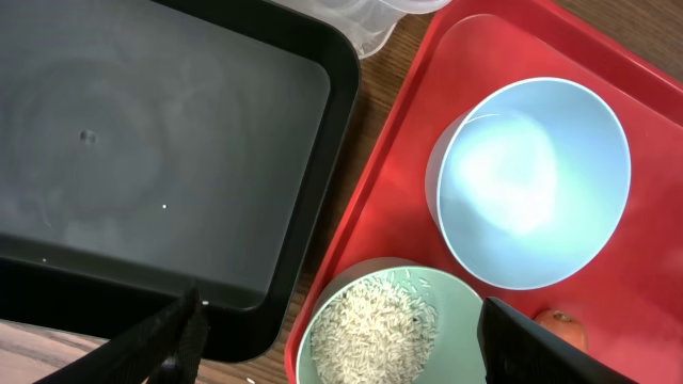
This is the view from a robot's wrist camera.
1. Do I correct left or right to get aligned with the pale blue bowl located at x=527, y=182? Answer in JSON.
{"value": "right"}
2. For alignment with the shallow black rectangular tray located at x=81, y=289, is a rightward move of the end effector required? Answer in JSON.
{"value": false}
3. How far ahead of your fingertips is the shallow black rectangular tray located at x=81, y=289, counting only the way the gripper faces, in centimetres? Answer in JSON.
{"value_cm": 8.7}
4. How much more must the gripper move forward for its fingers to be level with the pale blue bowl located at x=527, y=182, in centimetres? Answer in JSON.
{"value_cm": 15.0}
